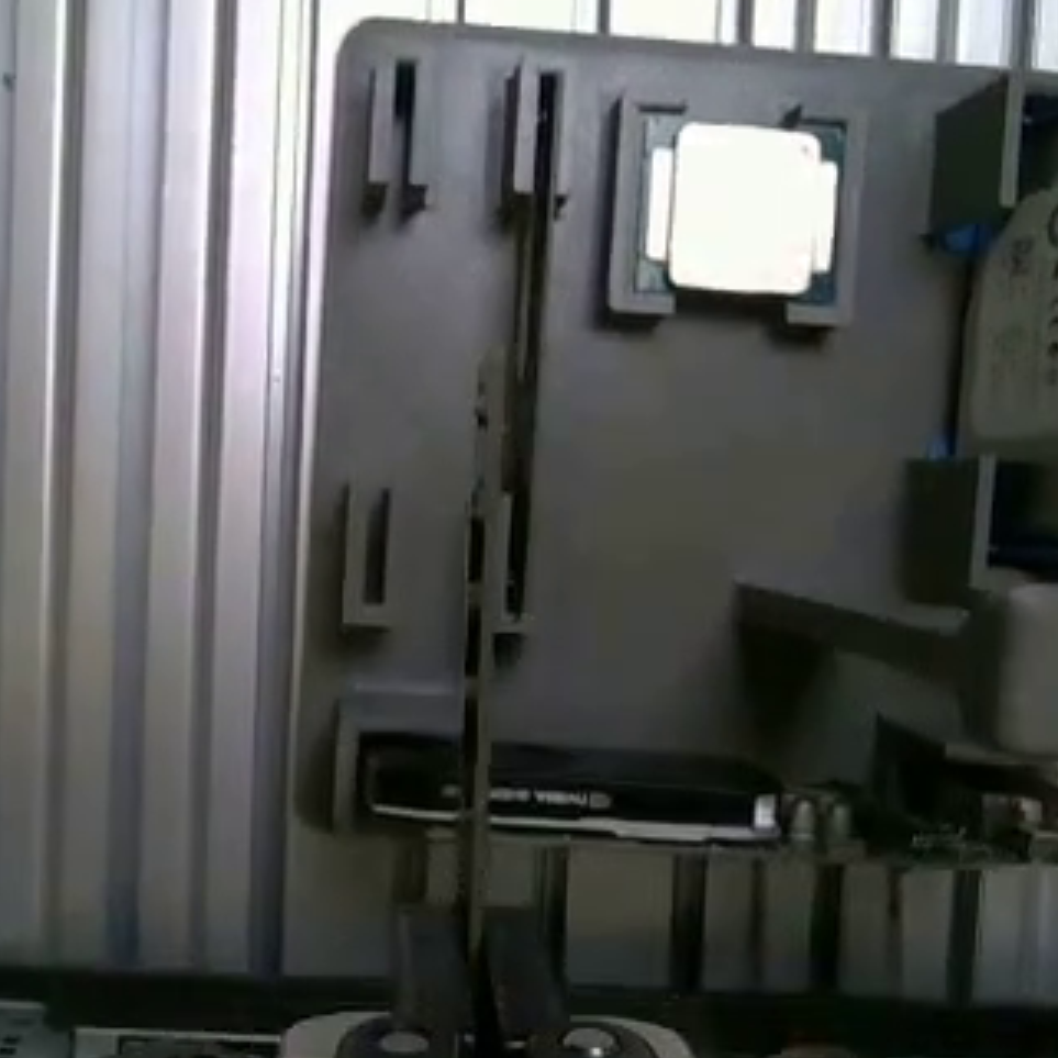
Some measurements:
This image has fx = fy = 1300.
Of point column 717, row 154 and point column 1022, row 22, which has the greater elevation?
point column 717, row 154
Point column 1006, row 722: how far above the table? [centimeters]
14.5 centimeters
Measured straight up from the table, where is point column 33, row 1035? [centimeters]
1.7 centimeters
